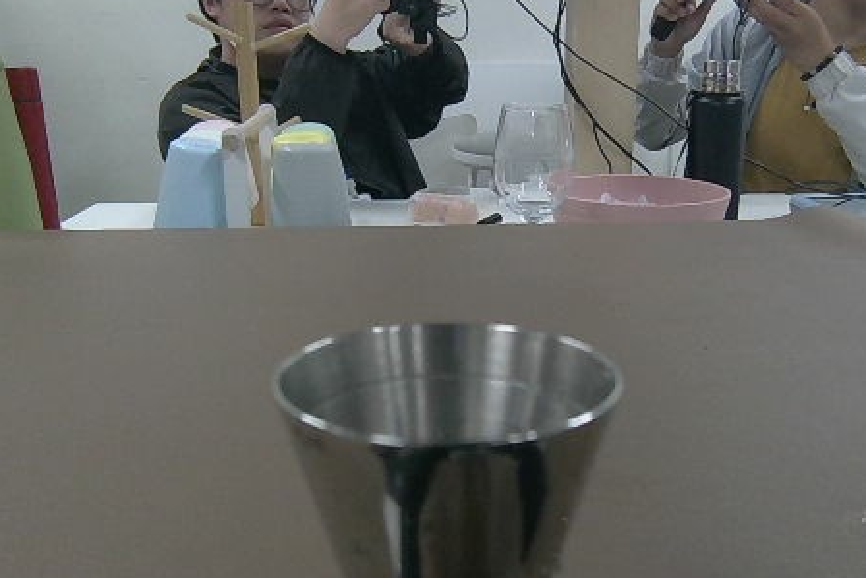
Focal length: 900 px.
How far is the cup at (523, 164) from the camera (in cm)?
82.1
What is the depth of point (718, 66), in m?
1.107
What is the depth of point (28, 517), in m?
0.311
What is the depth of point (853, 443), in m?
0.373
